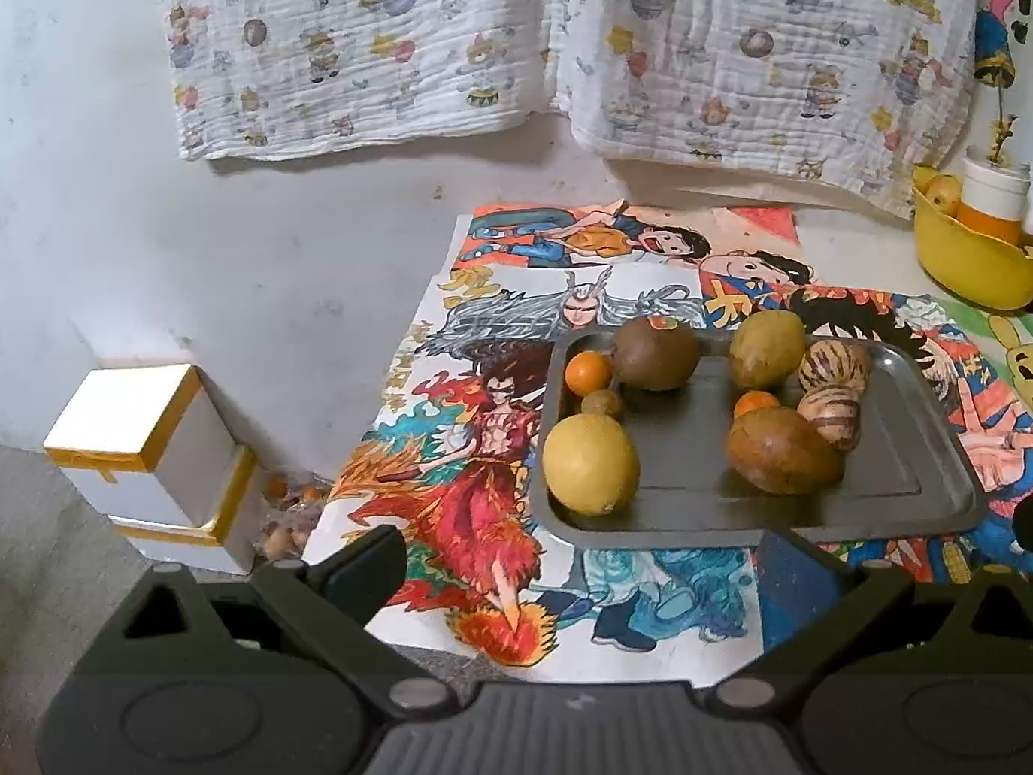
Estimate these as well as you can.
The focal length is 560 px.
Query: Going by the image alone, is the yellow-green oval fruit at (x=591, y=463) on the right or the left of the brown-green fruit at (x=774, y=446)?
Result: left
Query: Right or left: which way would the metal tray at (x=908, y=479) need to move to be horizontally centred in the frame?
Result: left
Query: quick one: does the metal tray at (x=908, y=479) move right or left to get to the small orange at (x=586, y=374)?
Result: left
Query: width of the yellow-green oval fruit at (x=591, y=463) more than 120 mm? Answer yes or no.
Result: no
